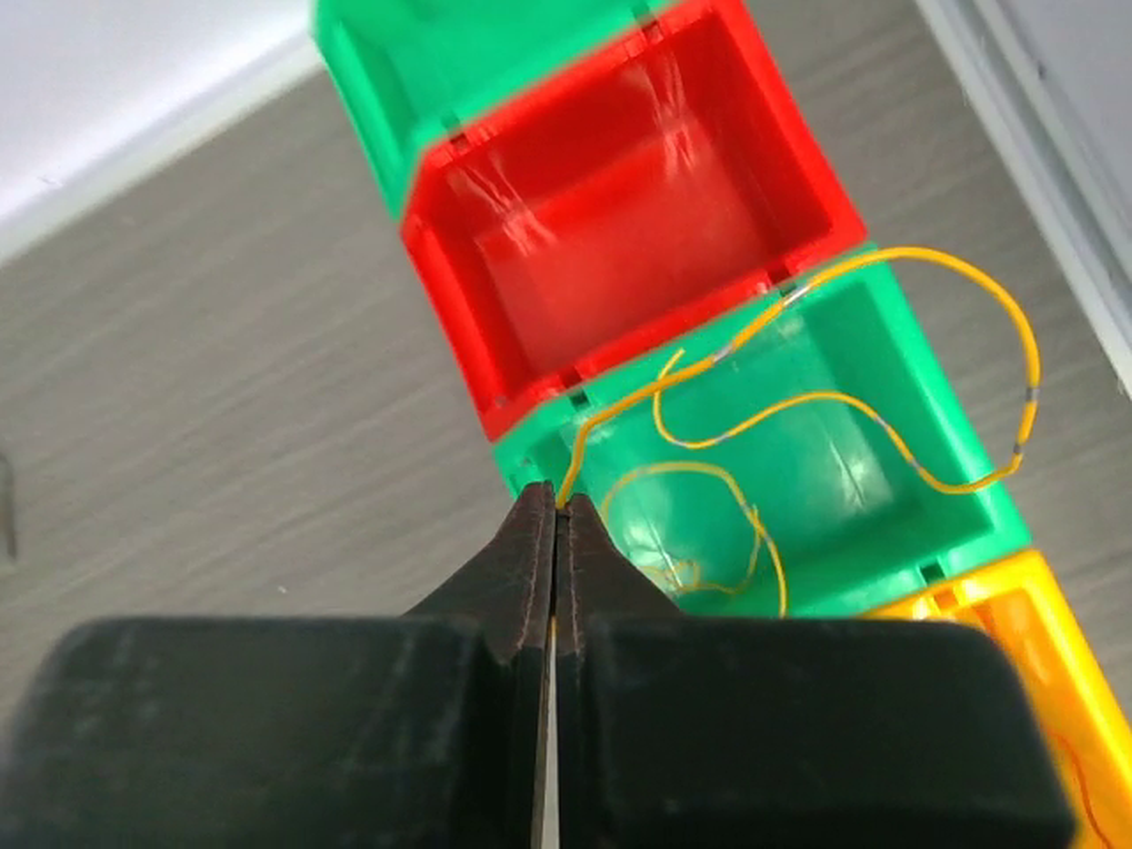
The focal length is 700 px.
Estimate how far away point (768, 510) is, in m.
0.329
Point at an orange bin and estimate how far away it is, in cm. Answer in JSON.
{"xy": [1012, 600], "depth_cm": 24.0}
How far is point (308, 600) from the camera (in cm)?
38.4
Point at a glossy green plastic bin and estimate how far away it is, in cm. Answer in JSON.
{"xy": [862, 531], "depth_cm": 31.6}
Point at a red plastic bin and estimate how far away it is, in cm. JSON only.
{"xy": [639, 195], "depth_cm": 34.9}
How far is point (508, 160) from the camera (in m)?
0.314
